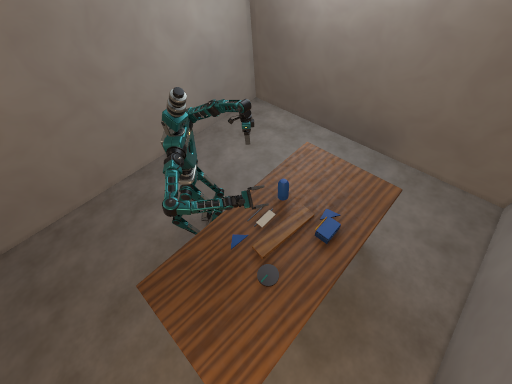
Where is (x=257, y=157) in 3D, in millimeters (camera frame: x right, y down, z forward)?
(19, -440, 3040)

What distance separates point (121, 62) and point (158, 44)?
428mm

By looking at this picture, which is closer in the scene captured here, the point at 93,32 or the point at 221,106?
the point at 221,106

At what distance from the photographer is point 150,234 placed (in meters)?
2.429

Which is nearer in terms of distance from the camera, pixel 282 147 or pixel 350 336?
pixel 350 336

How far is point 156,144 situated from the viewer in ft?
9.957

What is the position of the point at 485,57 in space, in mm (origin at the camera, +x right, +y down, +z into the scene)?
(1757, -1030, 1824)

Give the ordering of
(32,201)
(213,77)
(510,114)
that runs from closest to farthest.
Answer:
(510,114), (32,201), (213,77)

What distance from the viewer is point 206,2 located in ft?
8.471

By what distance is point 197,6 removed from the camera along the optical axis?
2.535m

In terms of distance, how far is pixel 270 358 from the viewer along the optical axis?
42.55 inches

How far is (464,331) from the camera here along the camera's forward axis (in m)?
1.633

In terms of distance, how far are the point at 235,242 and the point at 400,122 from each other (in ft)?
7.460

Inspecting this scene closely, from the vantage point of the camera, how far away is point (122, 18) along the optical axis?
212.3 centimetres

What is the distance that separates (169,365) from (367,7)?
338.2 centimetres

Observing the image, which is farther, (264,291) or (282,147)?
(282,147)

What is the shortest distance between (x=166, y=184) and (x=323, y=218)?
958 mm

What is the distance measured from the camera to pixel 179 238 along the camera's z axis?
7.807 feet

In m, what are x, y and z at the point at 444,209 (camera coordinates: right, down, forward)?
(1.898, 0.176, 2.398)

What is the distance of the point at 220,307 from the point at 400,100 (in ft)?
8.377

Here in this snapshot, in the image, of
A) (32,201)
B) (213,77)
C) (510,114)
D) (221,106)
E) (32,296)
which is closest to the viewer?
(221,106)

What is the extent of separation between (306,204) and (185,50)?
2.299 m

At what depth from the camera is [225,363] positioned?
107.9 centimetres
